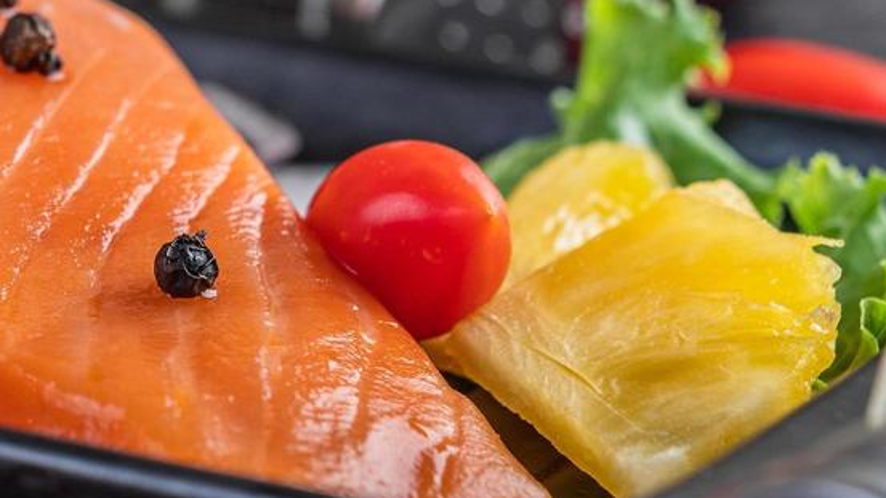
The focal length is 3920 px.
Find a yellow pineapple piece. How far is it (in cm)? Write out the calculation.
Position in the image: (659, 340)
Endpoints: (441, 367), (833, 282)
Size in pixels = √((833 − 441)² + (367 − 282)²) = 401 px
Actual size ≈ 3.9 cm
Distance from the camera = focal length × actual size / size in pixels = 3920 × 3.9 / 401 = 38.1 cm
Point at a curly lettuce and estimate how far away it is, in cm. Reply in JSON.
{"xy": [694, 148], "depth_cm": 44.1}
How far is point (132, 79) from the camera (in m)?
0.42
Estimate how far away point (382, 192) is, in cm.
38.9
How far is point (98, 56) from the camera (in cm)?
42.4
